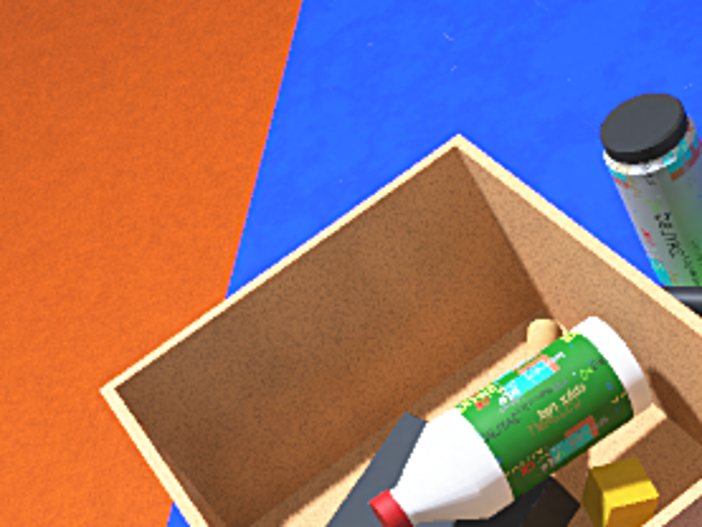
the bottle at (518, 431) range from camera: 39.1 inches
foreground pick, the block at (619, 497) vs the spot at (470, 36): The block at (619, 497)
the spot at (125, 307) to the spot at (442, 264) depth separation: 57.3 inches
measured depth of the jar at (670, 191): 44.2 inches
